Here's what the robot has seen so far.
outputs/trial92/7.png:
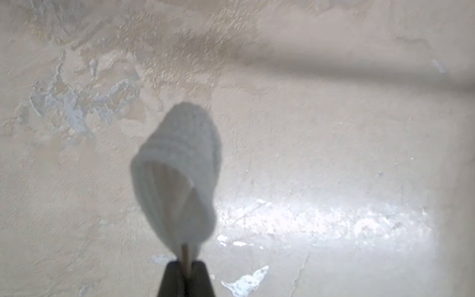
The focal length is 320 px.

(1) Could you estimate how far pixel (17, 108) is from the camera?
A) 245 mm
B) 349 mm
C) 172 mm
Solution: C
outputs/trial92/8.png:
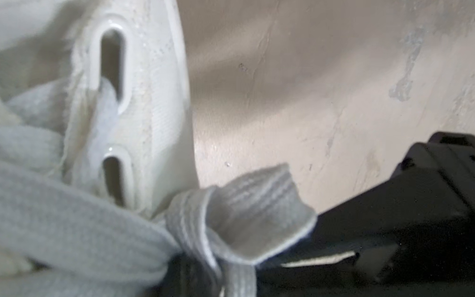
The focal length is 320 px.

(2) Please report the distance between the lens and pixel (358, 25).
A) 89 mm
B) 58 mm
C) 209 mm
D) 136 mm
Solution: C
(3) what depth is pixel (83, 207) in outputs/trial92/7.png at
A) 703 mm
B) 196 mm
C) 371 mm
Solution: B
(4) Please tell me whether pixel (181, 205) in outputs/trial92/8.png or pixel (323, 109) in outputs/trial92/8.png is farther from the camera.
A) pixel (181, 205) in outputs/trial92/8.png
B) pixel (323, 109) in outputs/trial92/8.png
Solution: B
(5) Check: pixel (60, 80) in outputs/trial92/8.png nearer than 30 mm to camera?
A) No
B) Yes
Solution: A
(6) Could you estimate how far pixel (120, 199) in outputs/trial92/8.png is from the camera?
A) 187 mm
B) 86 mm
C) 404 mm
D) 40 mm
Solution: B
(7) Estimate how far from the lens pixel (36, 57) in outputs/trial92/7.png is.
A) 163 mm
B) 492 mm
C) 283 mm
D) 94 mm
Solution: A
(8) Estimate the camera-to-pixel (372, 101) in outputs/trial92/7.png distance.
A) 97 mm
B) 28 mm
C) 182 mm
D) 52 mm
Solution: C
